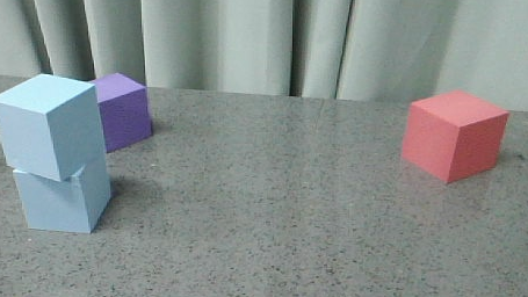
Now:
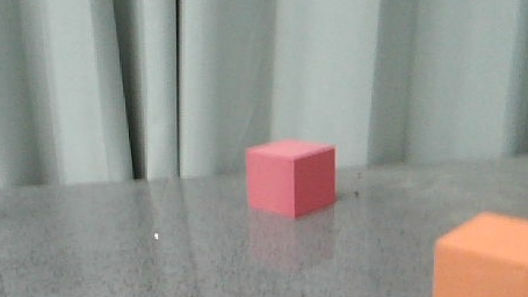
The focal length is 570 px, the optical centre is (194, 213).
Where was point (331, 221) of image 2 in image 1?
[484, 194]
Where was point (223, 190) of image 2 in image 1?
[379, 128]
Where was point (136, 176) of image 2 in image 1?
[293, 89]
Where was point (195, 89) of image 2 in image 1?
[370, 12]
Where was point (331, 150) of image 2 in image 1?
[503, 115]
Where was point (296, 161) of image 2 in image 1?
[462, 128]
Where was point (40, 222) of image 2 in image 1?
[201, 143]
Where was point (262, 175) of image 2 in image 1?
[423, 134]
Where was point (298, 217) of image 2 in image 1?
[451, 183]
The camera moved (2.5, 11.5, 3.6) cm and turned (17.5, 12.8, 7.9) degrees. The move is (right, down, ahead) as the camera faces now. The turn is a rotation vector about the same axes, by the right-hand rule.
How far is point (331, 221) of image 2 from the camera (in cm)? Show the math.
In image 1: (484, 194)
Lens distortion: small
With the camera's turn undone = (484, 194) rotated by (-17.5, -12.8, -7.9) degrees = (350, 337)
Shift in y = 337 − 221 = 116 px
Pixels from centre = 337 − 213 = 124 px
Depth = (focal length × move down − pixels from centre × move ahead) / shift = (570 × 11.5 − 124 × 3.6) / 116 = (6555 − 446.4) / 116 = 6108.6 / 116 = 52.7 cm
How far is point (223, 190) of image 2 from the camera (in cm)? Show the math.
In image 1: (379, 128)
Lens distortion: small
With the camera's turn undone = (379, 128) rotated by (-17.5, -12.8, -7.9) degrees = (244, 289)
Shift in y = 289 − 190 = 99 px
Pixels from centre = 289 − 213 = 76 px
Depth = (focal length × move down − pixels from centre × move ahead) / shift = (570 × 11.5 − 76 × 3.6) / 99 = (6555 − 273.6) / 99 = 6281.4 / 99 = 63.4 cm
